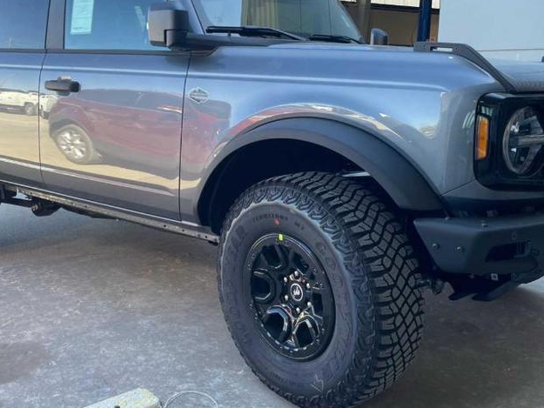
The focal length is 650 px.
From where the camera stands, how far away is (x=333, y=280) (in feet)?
7.95

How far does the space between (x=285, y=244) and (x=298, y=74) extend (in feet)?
2.30

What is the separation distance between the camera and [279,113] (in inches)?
104

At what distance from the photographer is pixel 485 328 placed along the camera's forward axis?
3.56 metres

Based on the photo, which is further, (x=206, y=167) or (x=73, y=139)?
(x=73, y=139)

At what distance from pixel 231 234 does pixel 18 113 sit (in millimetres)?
1796

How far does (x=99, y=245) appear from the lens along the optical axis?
4.91 meters

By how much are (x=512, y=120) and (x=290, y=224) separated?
0.89 meters

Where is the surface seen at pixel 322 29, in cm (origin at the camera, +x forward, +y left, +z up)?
(372, -29, 101)

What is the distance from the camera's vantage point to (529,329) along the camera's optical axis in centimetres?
355

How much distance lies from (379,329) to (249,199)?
77cm

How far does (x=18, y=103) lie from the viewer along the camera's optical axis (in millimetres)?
3794

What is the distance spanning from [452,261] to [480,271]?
104 mm

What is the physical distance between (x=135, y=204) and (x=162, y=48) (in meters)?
0.81

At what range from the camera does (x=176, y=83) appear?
3040mm

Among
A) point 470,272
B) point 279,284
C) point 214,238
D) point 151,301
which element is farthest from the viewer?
point 151,301

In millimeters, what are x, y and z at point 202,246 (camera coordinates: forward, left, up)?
(4984, 532, -324)

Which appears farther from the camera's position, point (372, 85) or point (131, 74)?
point (131, 74)

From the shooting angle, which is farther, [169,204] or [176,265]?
[176,265]

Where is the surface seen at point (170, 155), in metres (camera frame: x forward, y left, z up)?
(3.08, 0.48, 0.23)

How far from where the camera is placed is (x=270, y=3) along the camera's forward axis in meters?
3.48

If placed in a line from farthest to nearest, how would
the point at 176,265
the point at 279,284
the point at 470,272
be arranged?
1. the point at 176,265
2. the point at 279,284
3. the point at 470,272

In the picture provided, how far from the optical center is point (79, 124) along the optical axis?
3454 millimetres
